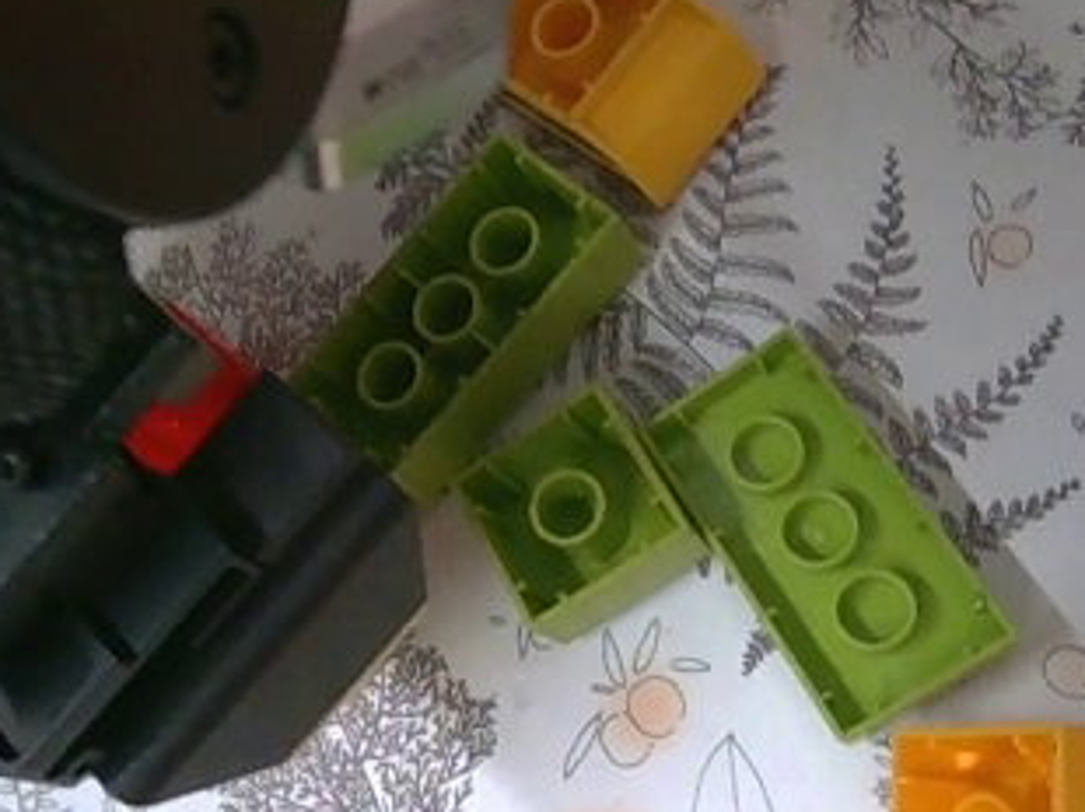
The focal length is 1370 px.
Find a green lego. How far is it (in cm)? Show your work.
Position in the image: (876, 607)
Edge pixels: (725, 380), (934, 695)
Size in pixels = sqrt((934 - 725)**2 + (695 - 380)**2) = 378 px
True size ~ 6.4 cm
Distance from the camera = focal length * true size / size in pixels = 1370 * 6.4 / 378 = 23.2 cm
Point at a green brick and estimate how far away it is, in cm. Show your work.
Position in the image: (579, 519)
Edge pixels: (527, 436), (629, 603)
Size in pixels = sqrt((629 - 527)**2 + (603 - 436)**2) = 196 px
True size ~ 3.4 cm
Distance from the camera = focal length * true size / size in pixels = 1370 * 3.4 / 196 = 23.8 cm
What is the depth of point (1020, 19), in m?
0.242
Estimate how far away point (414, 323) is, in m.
0.254
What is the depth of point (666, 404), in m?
0.253
